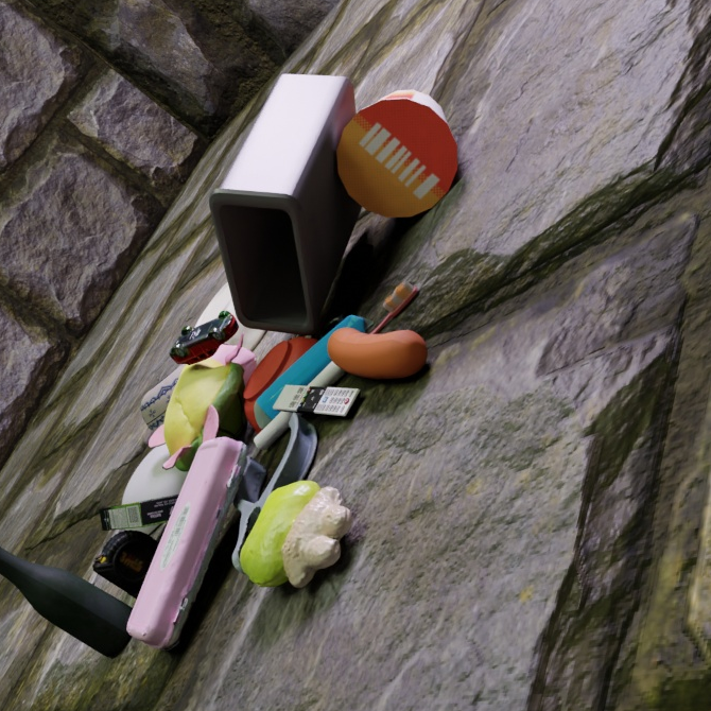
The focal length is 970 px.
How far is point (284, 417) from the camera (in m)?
0.952
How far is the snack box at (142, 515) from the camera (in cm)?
105.3
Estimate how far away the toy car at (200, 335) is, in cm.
108.8
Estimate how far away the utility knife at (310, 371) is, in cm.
97.4
